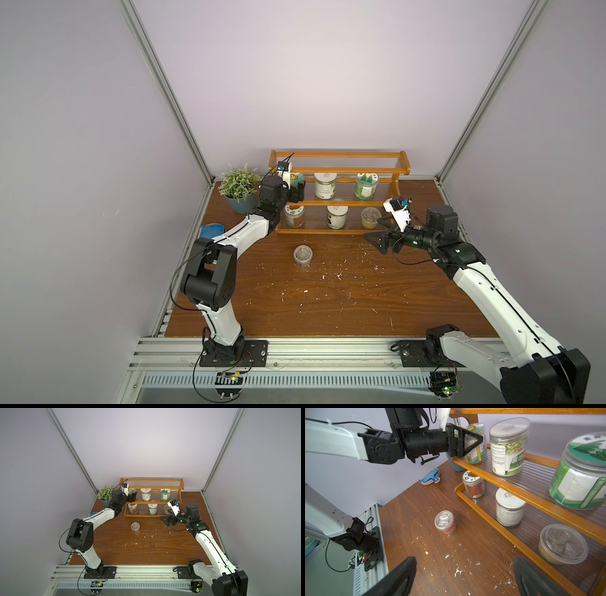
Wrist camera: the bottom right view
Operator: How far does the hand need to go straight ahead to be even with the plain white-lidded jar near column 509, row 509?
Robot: Roughly 18.3 cm.
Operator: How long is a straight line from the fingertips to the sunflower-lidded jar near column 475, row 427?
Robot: Roughly 33.9 cm.
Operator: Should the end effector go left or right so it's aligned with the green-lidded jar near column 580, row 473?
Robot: Right.
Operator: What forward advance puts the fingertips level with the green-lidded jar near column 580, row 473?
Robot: Roughly 9.2 cm.
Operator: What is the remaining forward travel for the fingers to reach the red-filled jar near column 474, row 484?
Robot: Roughly 32.7 cm.
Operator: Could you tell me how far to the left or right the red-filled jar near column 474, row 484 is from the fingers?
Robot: Right 5.2 cm.
